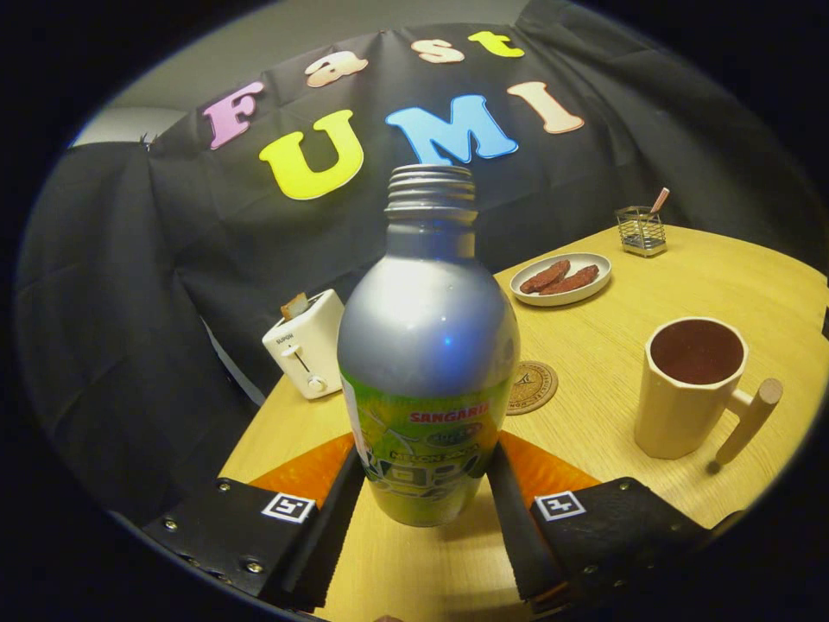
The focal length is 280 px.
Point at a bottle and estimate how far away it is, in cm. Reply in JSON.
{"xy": [428, 331], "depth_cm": 7.6}
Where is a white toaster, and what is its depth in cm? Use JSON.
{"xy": [301, 338], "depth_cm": 42.8}
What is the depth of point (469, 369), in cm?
7.8
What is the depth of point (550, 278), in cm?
51.3
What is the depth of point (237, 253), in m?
0.70
